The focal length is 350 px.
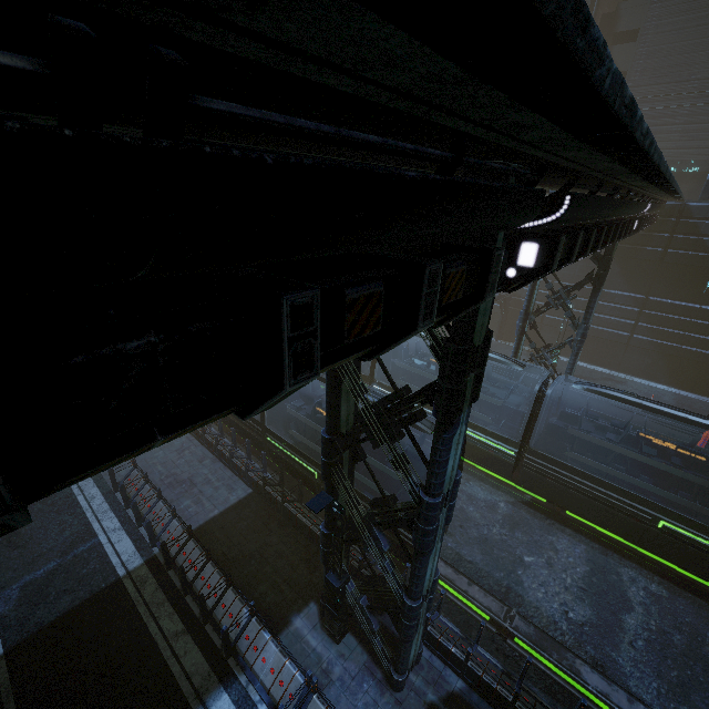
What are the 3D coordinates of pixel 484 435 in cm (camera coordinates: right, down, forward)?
(596, 373, 1623)

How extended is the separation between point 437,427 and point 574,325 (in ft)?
44.9

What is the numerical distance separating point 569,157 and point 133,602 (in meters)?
15.0

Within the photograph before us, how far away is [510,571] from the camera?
13.4 metres

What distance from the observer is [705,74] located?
89.1 ft

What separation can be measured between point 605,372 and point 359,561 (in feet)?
82.7

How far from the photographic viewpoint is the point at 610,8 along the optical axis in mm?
38719

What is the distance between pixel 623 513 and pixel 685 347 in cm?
1760

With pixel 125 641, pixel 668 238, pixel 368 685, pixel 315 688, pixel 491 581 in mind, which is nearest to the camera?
pixel 315 688

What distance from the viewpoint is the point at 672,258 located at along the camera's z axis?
23156 mm

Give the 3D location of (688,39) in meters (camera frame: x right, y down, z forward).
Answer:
(25.63, -24.19, 27.20)

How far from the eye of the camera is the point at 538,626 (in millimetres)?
11688

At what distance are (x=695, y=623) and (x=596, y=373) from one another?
1787cm

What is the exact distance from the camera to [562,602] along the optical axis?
12438 mm

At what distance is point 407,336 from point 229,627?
10.4m

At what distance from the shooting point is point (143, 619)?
1038 centimetres

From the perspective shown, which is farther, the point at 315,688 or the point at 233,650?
the point at 233,650

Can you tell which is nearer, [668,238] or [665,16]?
[668,238]

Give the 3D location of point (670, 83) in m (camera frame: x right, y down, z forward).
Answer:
(25.39, -21.74, 28.45)

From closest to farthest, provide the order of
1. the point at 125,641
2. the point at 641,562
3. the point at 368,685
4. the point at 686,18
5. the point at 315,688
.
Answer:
the point at 315,688 → the point at 368,685 → the point at 125,641 → the point at 641,562 → the point at 686,18

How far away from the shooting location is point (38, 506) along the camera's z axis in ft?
45.2

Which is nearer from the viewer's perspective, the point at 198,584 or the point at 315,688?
the point at 315,688

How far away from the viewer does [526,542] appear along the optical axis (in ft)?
47.7
